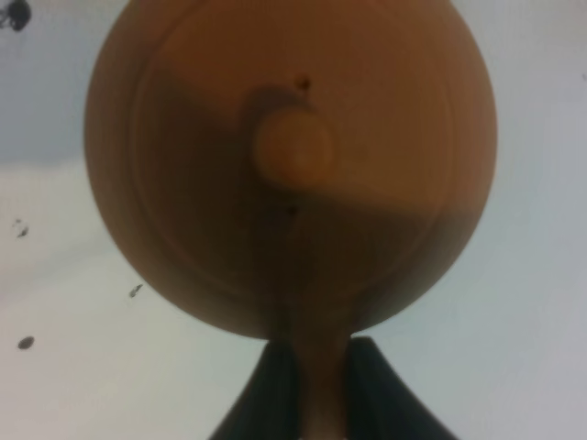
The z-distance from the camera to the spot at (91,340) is 30.3cm.
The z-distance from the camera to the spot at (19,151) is 20.4cm.
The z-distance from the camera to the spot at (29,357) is 27.3cm.
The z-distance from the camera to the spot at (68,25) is 19.1cm.
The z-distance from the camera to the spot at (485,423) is 49.6cm.
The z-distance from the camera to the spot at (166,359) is 37.9cm.
